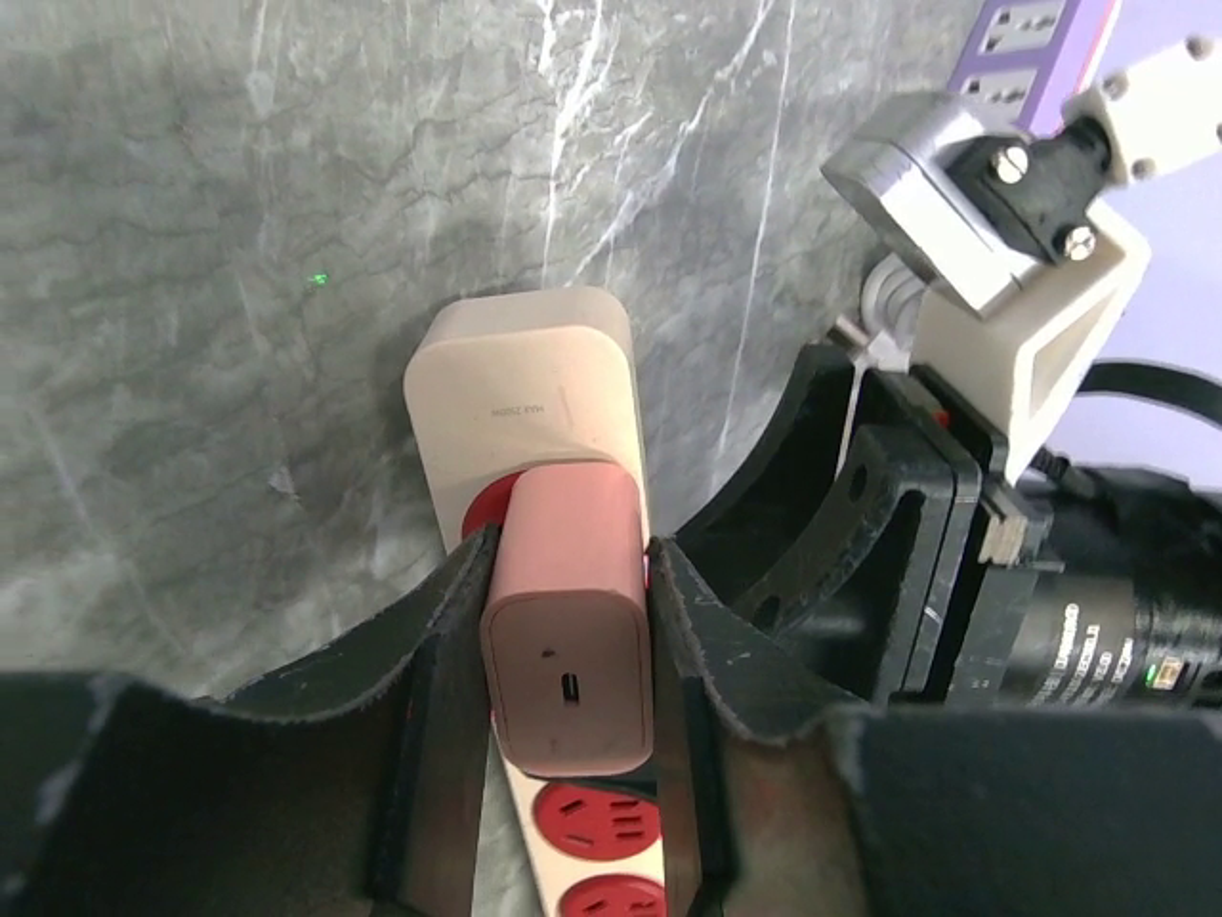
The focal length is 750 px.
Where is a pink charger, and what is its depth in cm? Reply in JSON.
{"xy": [566, 621], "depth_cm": 11.7}
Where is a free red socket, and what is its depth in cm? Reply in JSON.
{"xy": [600, 826], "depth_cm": 20.3}
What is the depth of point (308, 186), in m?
0.146
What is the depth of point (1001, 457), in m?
0.141
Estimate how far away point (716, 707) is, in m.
0.068
